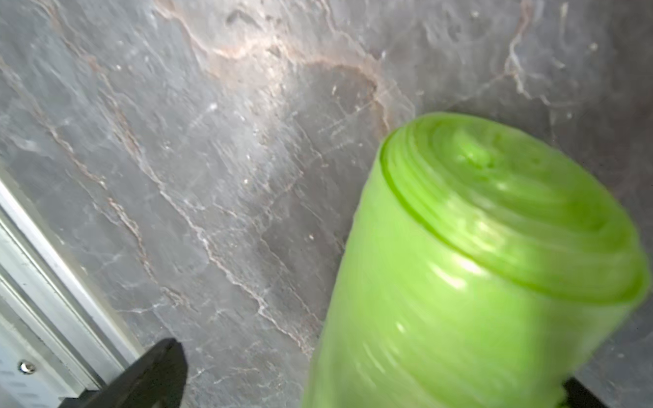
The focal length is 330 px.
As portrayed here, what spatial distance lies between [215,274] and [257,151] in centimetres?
5.7

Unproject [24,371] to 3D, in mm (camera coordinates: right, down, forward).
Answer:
(-175, 90, 208)

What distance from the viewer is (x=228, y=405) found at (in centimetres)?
19.0

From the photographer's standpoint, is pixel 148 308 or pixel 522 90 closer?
pixel 522 90

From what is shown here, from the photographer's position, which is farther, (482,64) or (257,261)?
(257,261)

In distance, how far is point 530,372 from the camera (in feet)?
0.214

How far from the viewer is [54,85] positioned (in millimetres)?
106

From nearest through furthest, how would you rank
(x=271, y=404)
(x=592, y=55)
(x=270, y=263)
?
(x=592, y=55) < (x=270, y=263) < (x=271, y=404)

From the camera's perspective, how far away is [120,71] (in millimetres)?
98

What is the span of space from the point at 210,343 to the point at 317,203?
0.096 metres

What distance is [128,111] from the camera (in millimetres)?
104

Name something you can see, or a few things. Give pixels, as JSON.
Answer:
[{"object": "roll", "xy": [462, 300]}]

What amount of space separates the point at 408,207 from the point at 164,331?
0.478 ft

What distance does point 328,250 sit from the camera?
11.6cm

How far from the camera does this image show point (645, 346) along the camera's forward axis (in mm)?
108

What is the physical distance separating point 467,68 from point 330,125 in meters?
0.038

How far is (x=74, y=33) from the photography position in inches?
3.72

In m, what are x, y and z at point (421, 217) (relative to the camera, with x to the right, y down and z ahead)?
(0.019, 0.002, 0.066)
